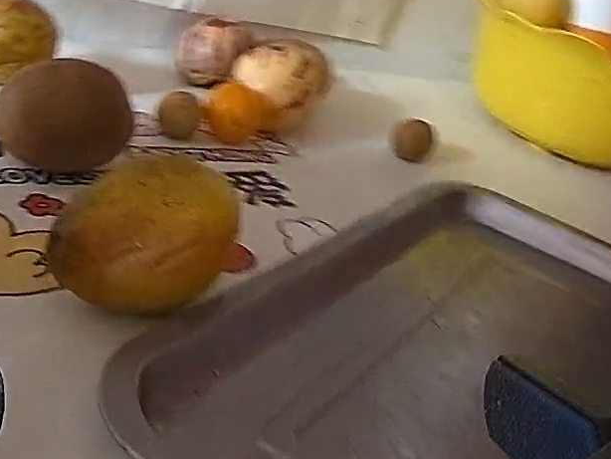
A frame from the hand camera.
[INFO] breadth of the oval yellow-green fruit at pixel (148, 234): 6.2 cm
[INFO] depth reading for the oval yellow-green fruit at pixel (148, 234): 26.8 cm
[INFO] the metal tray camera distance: 27.4 cm
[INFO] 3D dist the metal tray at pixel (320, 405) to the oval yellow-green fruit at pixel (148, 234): 9.2 cm
